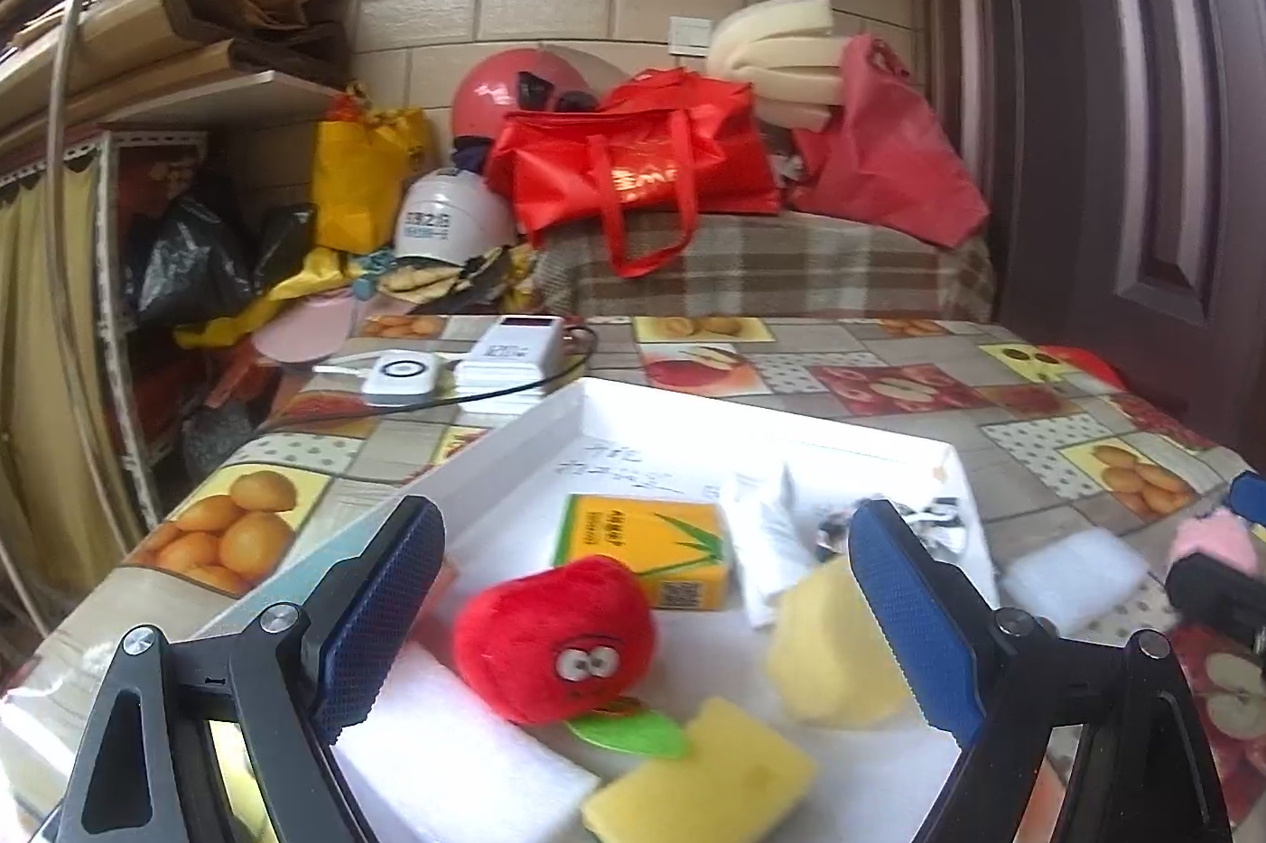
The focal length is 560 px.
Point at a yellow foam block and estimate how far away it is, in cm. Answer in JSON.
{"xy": [833, 658], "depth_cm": 15.7}
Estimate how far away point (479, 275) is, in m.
0.84
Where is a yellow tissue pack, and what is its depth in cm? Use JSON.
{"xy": [643, 548], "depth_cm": 22.8}
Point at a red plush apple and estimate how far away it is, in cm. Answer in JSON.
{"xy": [554, 639], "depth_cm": 13.9}
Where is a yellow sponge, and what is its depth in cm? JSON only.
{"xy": [699, 810], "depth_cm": 11.2}
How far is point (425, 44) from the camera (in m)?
0.95
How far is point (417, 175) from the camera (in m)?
0.88
